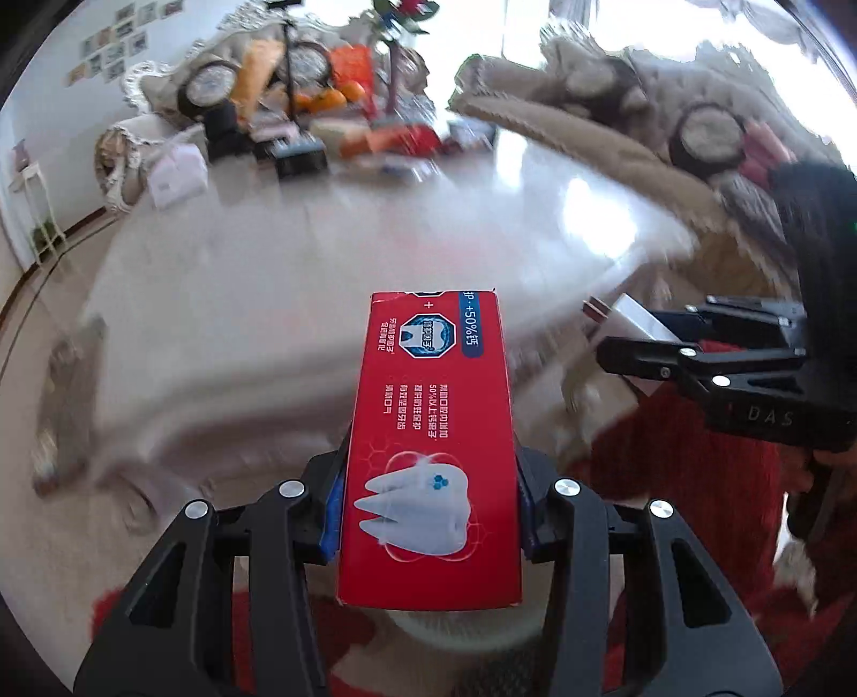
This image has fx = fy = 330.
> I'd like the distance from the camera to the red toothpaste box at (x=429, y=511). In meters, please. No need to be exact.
0.08 m.
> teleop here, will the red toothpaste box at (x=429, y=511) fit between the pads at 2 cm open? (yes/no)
No
